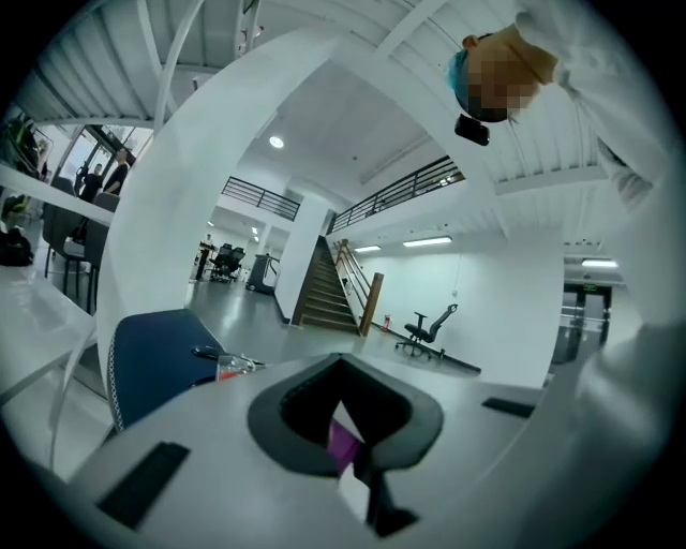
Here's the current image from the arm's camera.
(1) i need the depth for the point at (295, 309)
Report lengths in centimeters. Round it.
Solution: 228 centimeters.
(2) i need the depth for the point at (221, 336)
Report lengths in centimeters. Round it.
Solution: 129 centimeters.
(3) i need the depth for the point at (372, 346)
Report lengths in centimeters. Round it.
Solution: 241 centimeters.
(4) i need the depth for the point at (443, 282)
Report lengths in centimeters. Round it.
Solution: 296 centimeters.
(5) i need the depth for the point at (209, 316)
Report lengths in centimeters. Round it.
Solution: 156 centimeters.
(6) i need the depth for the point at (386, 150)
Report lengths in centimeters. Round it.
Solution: 456 centimeters.
